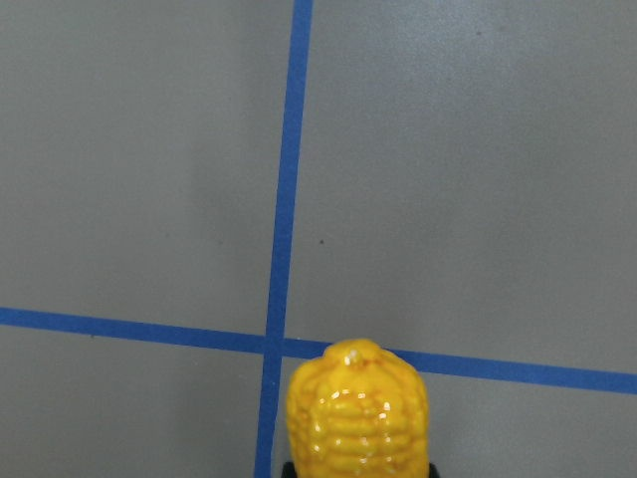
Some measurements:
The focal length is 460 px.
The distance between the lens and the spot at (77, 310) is 256mm.
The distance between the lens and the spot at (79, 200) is 254mm.
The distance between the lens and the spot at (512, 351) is 231mm.
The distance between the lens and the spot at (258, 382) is 246mm.
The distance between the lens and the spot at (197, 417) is 250mm.
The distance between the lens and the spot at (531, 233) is 229mm.
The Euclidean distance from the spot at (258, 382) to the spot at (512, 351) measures 132mm.
